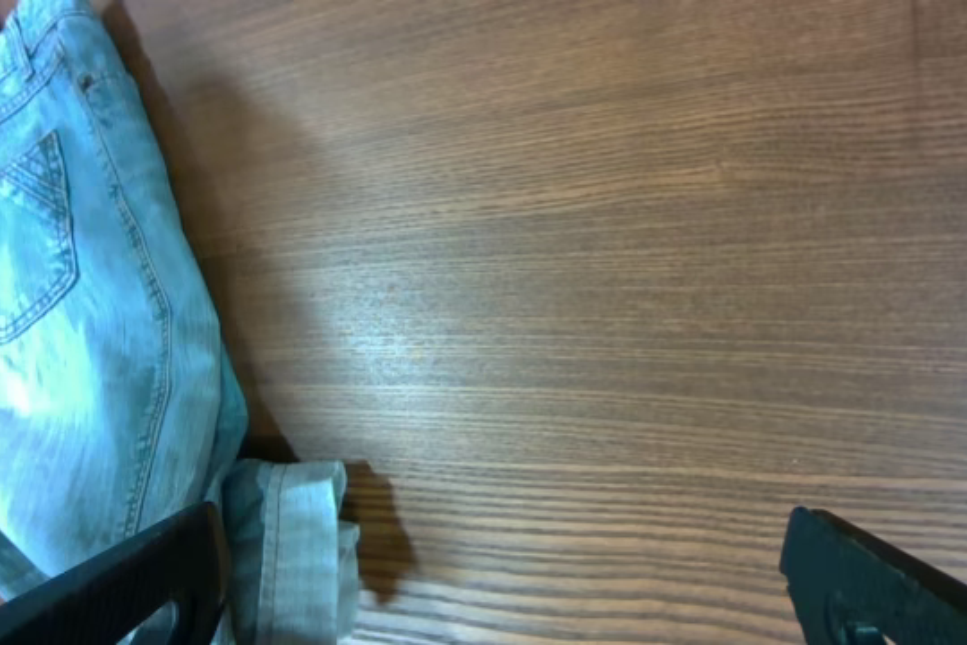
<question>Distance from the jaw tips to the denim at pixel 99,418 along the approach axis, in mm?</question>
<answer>177 mm forward.</answer>
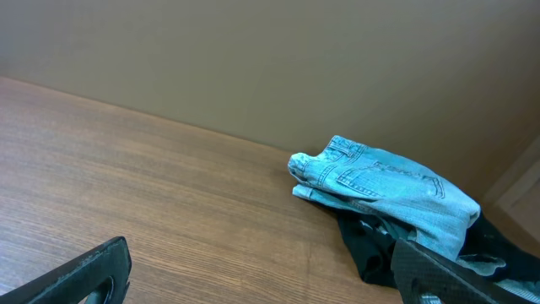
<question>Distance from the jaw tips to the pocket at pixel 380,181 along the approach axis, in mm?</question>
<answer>276 mm forward.</answer>
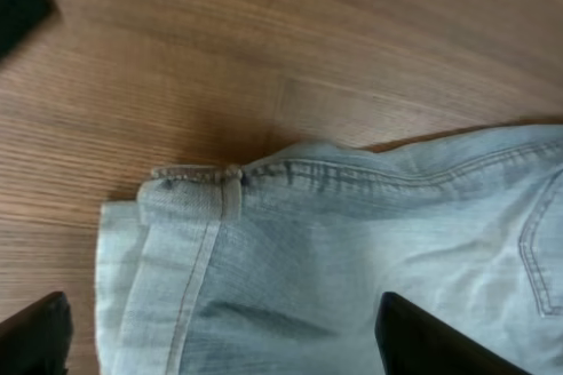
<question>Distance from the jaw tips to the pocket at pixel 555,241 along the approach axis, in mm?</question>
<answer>179 mm forward.</answer>
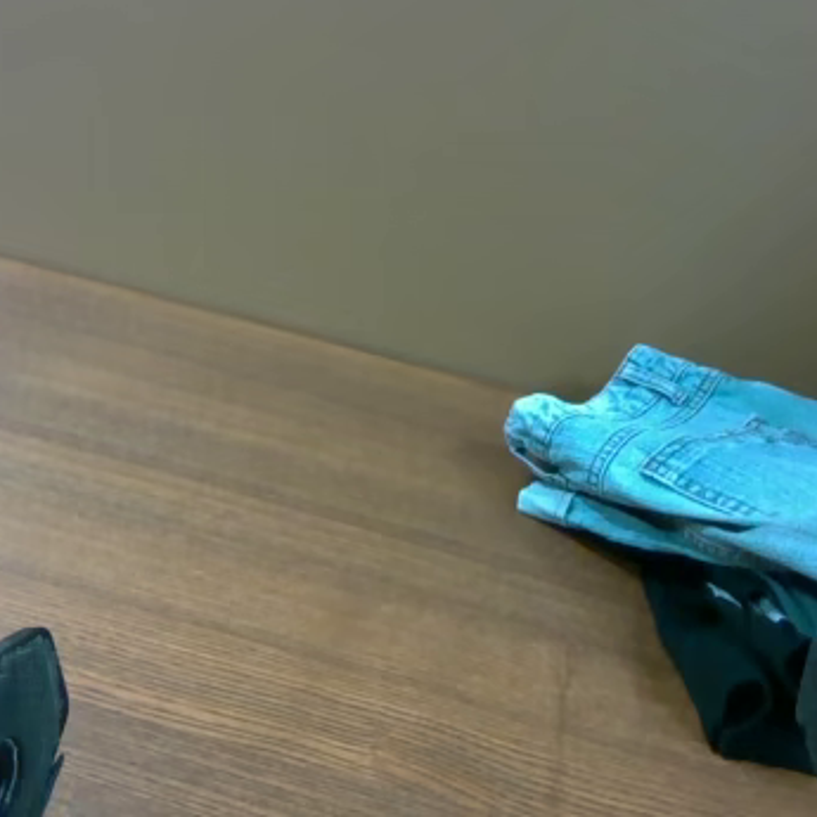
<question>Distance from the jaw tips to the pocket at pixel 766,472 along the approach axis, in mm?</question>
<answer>277 mm forward.</answer>
